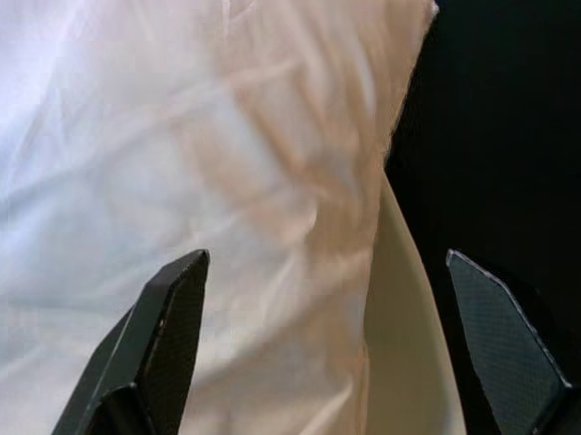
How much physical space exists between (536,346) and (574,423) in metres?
0.013

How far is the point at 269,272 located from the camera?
0.176 metres

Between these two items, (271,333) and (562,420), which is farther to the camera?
(271,333)

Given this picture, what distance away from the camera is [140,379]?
0.070m

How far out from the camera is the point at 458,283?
4.19 inches

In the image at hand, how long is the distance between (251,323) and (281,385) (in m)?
0.034

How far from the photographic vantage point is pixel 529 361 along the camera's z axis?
0.077m

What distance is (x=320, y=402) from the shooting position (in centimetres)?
18.8

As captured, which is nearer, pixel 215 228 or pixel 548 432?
pixel 548 432

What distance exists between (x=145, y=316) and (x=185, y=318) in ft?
0.038

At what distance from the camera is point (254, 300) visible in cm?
17.2

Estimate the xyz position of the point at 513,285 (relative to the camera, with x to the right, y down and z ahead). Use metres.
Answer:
(0.048, 0.015, 0.086)

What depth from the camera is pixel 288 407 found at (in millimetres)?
182

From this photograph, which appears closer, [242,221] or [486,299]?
[486,299]

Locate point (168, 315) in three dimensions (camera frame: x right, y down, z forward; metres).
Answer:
(-0.025, 0.020, 0.083)

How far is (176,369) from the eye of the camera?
0.084 meters

